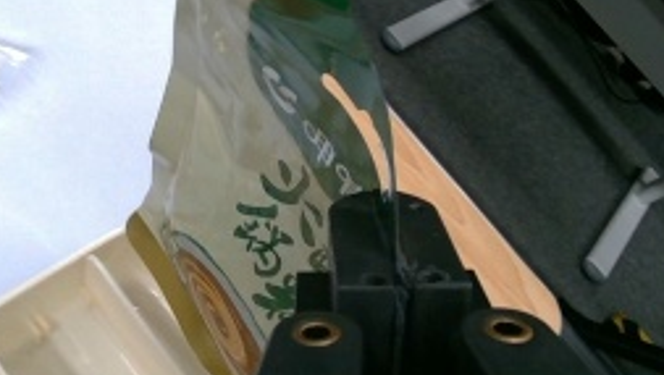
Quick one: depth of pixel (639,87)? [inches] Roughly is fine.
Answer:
75 in
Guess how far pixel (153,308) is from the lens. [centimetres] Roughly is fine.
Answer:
28 cm
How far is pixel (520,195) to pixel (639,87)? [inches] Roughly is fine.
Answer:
31 in
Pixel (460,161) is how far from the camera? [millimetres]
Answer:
1428 mm
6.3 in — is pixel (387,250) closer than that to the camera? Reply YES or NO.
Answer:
YES
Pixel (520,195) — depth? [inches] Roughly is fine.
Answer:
58 in
